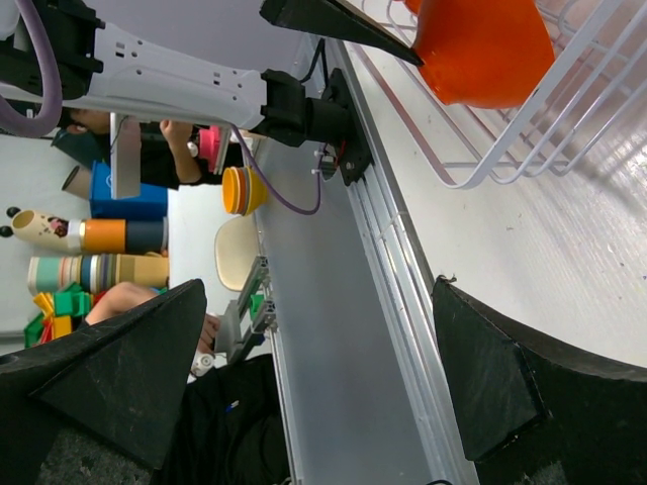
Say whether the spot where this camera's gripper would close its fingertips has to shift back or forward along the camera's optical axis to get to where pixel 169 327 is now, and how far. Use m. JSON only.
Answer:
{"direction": "back", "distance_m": 0.033}

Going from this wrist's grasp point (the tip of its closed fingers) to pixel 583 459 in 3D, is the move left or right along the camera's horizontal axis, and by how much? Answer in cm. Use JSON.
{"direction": "right", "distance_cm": 4.5}

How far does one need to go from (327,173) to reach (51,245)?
2.491 meters

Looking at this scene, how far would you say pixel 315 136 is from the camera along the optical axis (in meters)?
0.581

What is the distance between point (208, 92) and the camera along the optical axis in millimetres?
467

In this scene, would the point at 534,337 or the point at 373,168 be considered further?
the point at 373,168

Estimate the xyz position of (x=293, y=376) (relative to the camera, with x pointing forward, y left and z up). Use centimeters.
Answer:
(80.0, 7.7, -27.5)

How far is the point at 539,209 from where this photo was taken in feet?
1.023

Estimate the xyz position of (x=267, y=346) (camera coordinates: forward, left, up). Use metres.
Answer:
(1.167, 0.189, -0.311)

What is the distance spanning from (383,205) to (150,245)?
8.339ft

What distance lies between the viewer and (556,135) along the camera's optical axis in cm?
30.0

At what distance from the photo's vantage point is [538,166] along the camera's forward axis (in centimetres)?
31.3

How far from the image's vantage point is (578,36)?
0.170 metres

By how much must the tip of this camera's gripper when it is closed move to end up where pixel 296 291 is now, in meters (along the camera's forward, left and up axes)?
(0.651, 0.065, -0.085)

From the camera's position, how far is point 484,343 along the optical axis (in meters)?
0.098

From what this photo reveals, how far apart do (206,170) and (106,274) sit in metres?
1.194

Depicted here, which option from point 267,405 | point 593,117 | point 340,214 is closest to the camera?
point 593,117

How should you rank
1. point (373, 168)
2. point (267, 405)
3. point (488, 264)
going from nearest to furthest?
1. point (488, 264)
2. point (373, 168)
3. point (267, 405)

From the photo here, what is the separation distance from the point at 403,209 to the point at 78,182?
295.9 centimetres

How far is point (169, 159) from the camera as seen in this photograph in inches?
63.04

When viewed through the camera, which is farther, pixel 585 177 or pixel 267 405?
pixel 267 405

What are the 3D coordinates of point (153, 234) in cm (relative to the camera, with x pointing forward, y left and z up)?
(269.9, 121.8, 3.6)

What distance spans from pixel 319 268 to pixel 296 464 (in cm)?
39.2

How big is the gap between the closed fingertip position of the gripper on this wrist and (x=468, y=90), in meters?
0.181

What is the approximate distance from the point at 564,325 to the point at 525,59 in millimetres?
189

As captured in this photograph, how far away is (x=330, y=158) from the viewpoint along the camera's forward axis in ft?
2.121

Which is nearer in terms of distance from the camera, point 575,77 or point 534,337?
point 534,337
